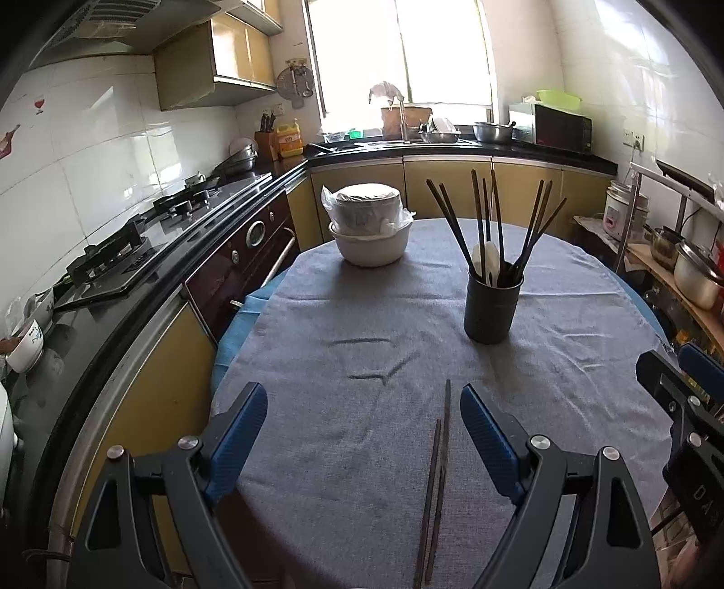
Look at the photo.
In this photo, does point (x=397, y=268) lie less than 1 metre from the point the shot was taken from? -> yes
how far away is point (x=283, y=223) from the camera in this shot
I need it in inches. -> 32.4 inches
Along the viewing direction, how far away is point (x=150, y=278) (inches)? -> 13.0 inches
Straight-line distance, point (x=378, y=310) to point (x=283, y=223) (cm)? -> 52.5 centimetres
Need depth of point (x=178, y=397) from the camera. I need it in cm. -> 35.0 centimetres
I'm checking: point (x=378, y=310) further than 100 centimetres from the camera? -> no
